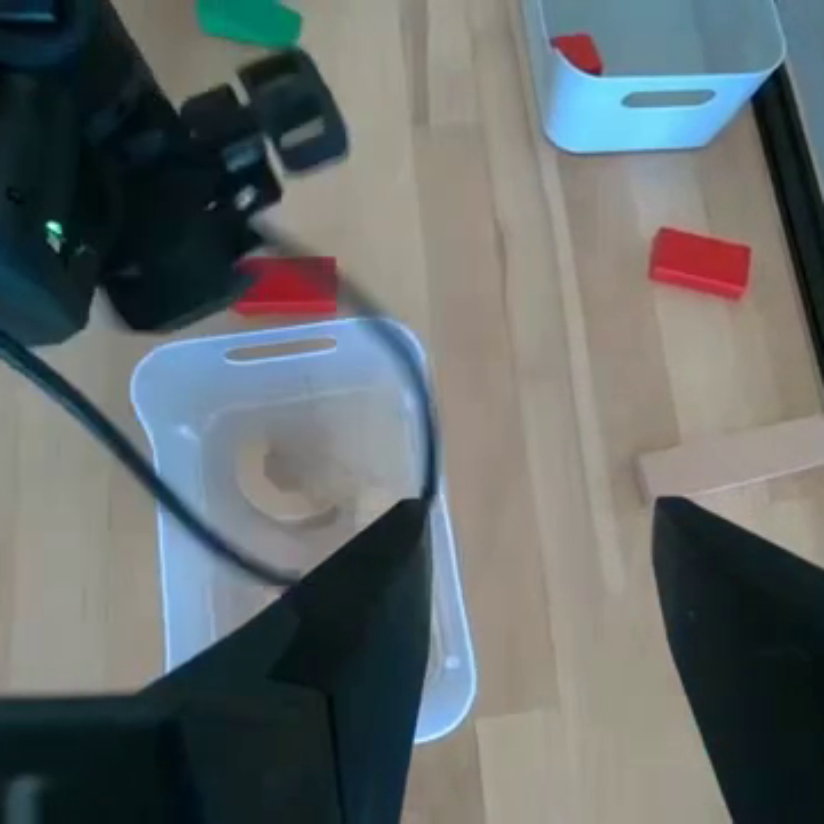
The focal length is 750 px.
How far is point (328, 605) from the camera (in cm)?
7.0
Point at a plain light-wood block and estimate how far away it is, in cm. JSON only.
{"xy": [749, 456], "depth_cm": 43.8}
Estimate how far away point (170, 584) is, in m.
0.365
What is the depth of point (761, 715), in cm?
7.7
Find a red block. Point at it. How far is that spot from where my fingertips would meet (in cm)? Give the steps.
Where the fingertips would meet: at (553, 533), depth ~ 10.9 cm
Red block: at (699, 262), depth ~ 47.0 cm
Forward = object depth - fingertip depth = 47.0 - 10.9 = 36.1 cm
Right of the fingertips ~ 12.7 cm
Down from the fingertips ~ -11.0 cm
Straight-line distance = sqrt(forward**2 + right**2 + down**2) = sqrt(36.1**2 + 12.7**2 + (-11.0)**2) = 39.8 cm
